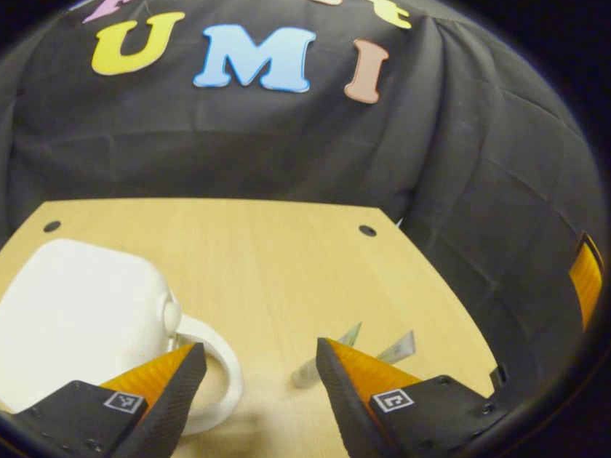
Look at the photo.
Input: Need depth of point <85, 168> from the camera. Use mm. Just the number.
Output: 577
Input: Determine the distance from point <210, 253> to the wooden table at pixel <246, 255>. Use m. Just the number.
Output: 0.077
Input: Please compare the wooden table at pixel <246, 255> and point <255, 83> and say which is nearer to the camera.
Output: wooden table at pixel <246, 255>
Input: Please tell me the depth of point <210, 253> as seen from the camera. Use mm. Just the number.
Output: 447
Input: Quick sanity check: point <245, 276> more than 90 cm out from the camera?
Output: nope
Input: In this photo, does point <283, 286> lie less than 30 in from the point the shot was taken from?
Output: yep
